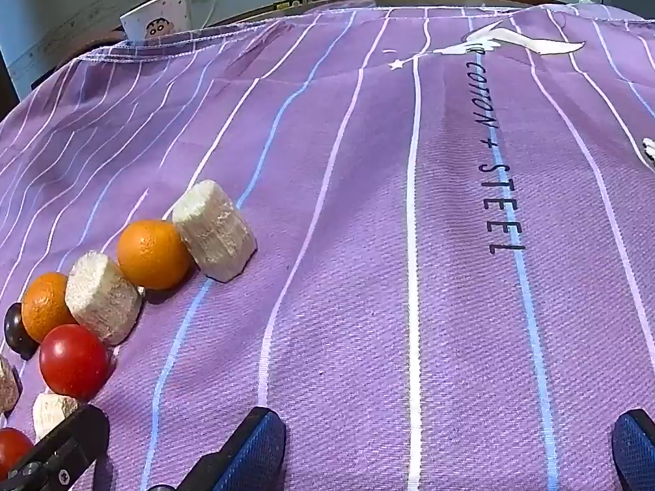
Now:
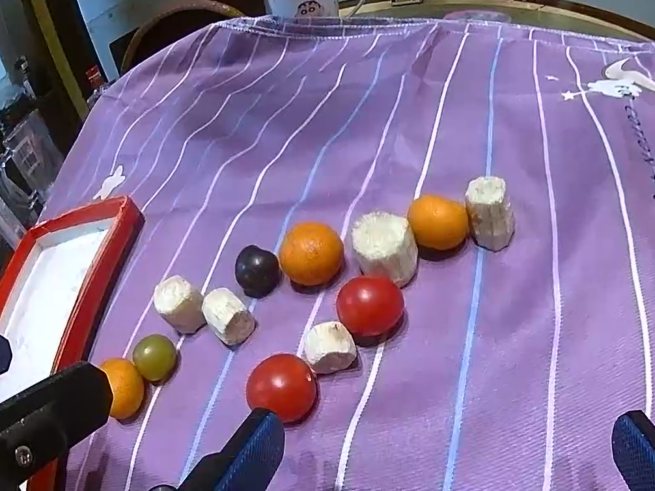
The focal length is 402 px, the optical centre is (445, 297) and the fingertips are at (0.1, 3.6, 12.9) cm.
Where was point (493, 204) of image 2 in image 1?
[189, 220]
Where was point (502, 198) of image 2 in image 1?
[204, 210]
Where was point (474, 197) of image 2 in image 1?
[176, 214]
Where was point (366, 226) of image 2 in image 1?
[79, 271]
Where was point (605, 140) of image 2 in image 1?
[419, 105]
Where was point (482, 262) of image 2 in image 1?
[202, 299]
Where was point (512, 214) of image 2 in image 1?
[241, 228]
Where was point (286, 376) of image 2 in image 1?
[4, 451]
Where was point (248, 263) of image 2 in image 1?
[11, 323]
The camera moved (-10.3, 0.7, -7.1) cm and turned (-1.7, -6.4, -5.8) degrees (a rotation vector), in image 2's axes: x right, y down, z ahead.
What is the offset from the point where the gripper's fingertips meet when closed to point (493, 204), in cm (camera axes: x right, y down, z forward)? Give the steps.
Match in image 1: (189, 220)
Lens distortion: too large to triangulate
Estimated depth ≈ 20.9 cm
Right of the camera ≈ 2.6 cm
Down from the camera ≈ -5.0 cm
From the fingertips = (right, down, depth) - fingertips = (2.6, -5.0, 20.9) - (0.1, 3.6, 12.9) = (2.5, -8.6, 8.0) cm
Between the fingers? no
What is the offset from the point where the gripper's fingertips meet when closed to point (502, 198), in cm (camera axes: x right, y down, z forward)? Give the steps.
Match in image 1: (204, 210)
Lens distortion: too large to triangulate
Estimated depth ≈ 20.9 cm
Right of the camera ≈ 3.1 cm
Down from the camera ≈ -5.3 cm
From the fingertips = (right, down, depth) - fingertips = (3.1, -5.3, 20.9) - (0.1, 3.6, 12.9) = (3.0, -8.9, 8.0) cm
Between the fingers? no
